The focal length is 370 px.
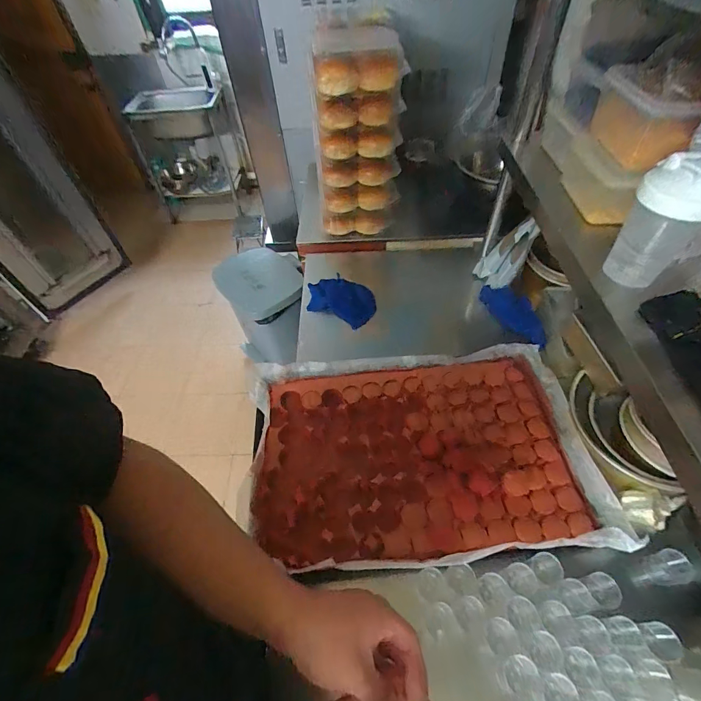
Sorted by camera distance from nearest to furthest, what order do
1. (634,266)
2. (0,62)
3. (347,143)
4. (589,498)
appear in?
(634,266) < (589,498) < (347,143) < (0,62)

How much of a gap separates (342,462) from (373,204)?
0.717 m

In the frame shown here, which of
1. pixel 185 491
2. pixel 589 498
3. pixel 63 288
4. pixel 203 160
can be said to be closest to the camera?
pixel 185 491

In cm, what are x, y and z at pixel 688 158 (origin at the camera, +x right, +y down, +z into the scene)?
(40.8, -23.2, 45.3)

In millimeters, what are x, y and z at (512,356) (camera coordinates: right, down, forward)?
(352, 13, 811)

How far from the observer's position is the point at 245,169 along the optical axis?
8.463 ft

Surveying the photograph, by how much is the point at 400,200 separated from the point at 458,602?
94.8 cm

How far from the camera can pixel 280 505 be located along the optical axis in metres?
0.673

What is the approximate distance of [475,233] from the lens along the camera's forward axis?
1100 mm

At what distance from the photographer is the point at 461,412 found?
753 millimetres

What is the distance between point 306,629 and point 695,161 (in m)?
0.658

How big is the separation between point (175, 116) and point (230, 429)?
1.649m

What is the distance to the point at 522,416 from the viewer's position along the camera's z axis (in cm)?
74.2

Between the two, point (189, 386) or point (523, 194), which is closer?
point (523, 194)

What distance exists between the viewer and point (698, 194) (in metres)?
0.440

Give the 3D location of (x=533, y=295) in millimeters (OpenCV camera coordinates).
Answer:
(465, -141, 954)

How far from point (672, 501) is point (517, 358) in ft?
1.134

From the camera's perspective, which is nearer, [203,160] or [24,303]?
[24,303]

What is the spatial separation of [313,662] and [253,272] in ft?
4.546

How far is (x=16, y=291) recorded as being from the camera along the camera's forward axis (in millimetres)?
1684

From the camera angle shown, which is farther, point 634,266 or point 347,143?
point 347,143

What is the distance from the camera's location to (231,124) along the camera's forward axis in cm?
220.6

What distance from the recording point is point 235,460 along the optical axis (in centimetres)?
151.3
